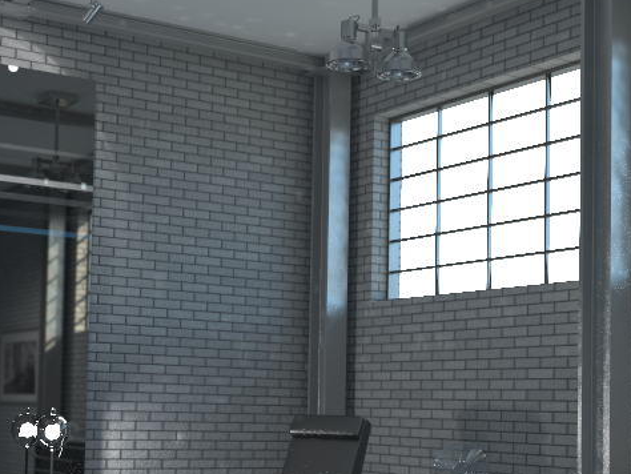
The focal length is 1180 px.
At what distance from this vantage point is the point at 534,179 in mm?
8499

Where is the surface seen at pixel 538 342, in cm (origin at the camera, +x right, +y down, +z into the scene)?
(147, 71, 802)

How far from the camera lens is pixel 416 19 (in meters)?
8.94

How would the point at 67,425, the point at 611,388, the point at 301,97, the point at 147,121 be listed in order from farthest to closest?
the point at 301,97
the point at 147,121
the point at 67,425
the point at 611,388

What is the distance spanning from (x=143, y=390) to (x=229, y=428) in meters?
0.82

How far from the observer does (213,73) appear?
9457 millimetres

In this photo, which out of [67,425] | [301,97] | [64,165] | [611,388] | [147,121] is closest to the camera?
[611,388]

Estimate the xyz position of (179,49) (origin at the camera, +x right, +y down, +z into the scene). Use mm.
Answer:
(-1066, -1451, 9288)

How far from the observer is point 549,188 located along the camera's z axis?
8376 millimetres

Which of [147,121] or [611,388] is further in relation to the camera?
[147,121]

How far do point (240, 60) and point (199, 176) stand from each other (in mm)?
1039

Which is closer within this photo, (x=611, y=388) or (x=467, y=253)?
(x=611, y=388)

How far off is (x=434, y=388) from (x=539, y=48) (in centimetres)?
250

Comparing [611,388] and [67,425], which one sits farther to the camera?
[67,425]

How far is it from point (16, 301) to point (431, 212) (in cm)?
328

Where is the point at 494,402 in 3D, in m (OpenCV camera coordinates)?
(1.23, 1.15, 8.28)

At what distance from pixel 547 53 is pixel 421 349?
7.54 feet

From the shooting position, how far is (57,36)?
8.69 metres

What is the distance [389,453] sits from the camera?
29.9 ft

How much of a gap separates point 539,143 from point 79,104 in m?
3.27

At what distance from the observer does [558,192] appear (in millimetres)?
8304

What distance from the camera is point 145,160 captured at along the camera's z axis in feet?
29.5

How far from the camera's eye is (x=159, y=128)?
9.10m
